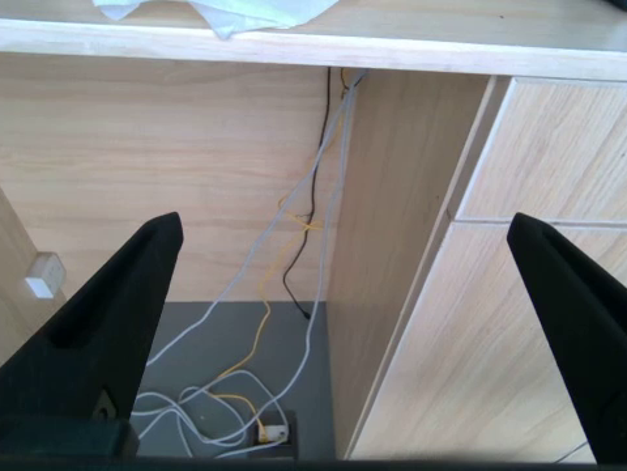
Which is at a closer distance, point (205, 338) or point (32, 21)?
point (32, 21)

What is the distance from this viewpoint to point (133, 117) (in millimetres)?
801

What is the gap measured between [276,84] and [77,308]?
731mm

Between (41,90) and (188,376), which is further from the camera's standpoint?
(188,376)

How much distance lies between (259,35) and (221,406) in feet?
3.111

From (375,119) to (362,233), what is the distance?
0.187 m

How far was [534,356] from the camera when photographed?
0.517 meters

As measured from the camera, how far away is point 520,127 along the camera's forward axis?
0.324m

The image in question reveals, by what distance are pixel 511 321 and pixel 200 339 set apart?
2.788 feet

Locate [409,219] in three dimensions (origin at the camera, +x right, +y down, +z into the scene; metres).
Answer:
(0.104, -0.017, 0.470)

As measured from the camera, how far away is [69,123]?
80.4 centimetres

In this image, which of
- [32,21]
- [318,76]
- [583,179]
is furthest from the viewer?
[318,76]

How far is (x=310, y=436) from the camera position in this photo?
3.245ft

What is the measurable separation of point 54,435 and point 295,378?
3.459ft

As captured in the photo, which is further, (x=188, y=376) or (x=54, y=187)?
(x=188, y=376)

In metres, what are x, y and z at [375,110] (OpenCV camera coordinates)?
(0.089, -0.181, 0.628)

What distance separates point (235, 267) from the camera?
1109mm

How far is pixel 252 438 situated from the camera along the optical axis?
97.9 cm

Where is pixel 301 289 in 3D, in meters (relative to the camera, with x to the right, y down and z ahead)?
(-0.036, 0.151, 1.166)

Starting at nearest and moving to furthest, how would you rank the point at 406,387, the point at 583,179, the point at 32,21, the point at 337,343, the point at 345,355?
1. the point at 32,21
2. the point at 583,179
3. the point at 406,387
4. the point at 345,355
5. the point at 337,343

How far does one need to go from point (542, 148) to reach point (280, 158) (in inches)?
23.46

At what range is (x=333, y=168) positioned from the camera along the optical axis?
878 millimetres

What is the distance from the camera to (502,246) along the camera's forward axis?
0.383 meters
